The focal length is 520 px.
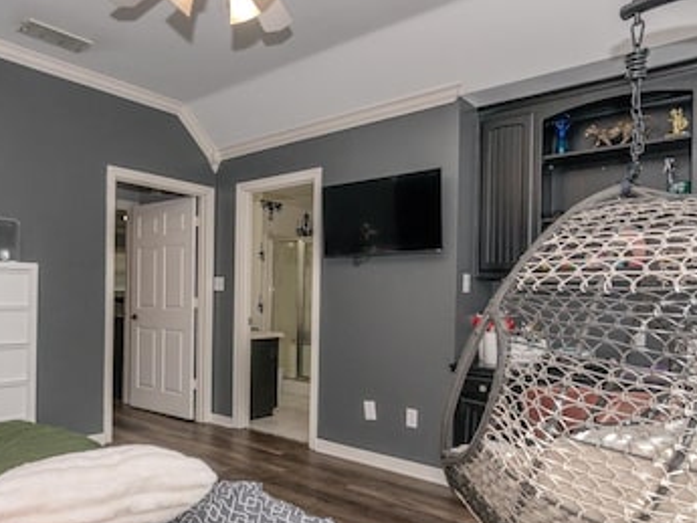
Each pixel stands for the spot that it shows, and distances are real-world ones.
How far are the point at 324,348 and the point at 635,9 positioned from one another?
2.94 meters

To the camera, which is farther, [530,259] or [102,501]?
[530,259]

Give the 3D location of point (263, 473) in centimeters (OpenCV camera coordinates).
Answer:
(-57, 141, 327)

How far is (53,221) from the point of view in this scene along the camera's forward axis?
3.37 meters

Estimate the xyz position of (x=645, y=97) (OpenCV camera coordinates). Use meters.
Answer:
(1.58, -0.88, 3.24)

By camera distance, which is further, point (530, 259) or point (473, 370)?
point (473, 370)

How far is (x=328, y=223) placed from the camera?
3971 mm

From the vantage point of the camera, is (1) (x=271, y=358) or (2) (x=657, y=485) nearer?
(2) (x=657, y=485)

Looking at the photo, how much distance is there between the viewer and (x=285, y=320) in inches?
258

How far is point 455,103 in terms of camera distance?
355 cm

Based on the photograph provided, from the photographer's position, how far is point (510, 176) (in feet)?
11.3

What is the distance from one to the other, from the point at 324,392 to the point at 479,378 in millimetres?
1246

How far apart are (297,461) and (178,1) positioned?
293 cm

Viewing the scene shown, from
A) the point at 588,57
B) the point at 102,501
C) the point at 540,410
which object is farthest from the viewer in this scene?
the point at 588,57

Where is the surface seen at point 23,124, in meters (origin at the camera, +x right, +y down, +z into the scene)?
(-2.21, -0.93, 3.25)

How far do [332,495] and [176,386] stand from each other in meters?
2.17

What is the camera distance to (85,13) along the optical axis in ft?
9.44

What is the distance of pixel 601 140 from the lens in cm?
330

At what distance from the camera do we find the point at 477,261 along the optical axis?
3541mm

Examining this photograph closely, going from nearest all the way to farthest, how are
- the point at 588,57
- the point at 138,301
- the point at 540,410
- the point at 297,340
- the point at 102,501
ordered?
the point at 102,501 < the point at 540,410 < the point at 588,57 < the point at 138,301 < the point at 297,340

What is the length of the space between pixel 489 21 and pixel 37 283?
306cm

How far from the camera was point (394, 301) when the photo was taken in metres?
3.72

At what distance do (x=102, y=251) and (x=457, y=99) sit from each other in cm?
269
